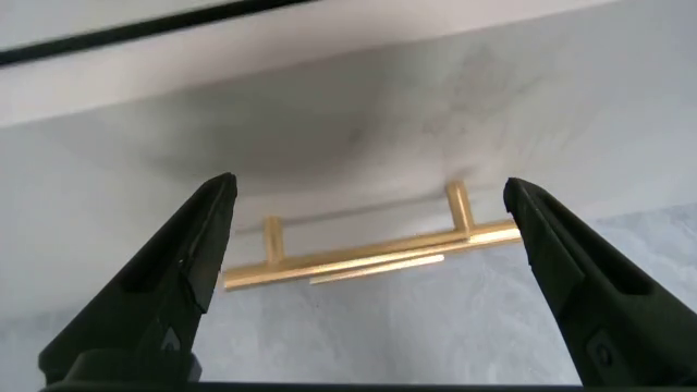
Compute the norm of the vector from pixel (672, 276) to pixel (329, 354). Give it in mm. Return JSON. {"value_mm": 546}
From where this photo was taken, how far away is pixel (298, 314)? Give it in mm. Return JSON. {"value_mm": 604}
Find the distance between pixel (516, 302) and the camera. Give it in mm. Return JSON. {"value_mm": 559}
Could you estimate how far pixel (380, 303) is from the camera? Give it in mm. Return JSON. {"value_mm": 588}
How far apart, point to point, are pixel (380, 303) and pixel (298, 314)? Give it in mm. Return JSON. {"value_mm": 140}
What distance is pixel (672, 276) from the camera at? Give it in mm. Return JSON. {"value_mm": 536}
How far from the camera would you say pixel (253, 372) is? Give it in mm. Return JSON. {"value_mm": 590}
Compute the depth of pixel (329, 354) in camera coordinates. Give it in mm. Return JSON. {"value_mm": 581}
